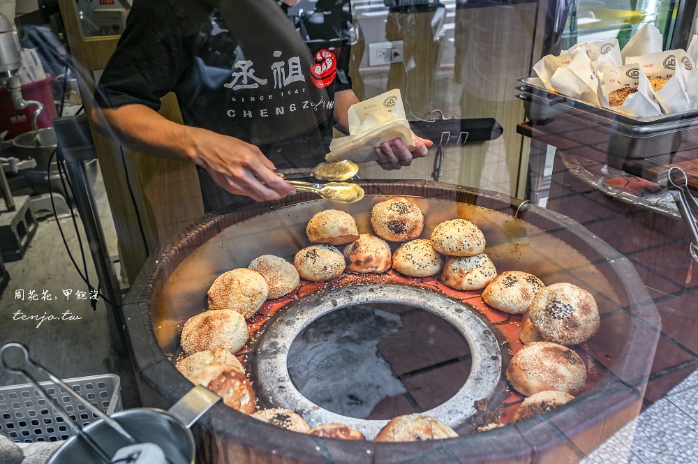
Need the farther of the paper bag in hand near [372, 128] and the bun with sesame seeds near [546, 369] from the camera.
paper bag in hand
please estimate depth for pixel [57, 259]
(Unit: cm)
96.4
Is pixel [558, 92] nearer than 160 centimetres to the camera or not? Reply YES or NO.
YES.
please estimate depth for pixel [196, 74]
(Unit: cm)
84.2
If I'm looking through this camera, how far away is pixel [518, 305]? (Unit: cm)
89.5
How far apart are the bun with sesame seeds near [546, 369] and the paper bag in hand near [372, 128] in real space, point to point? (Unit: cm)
41.6
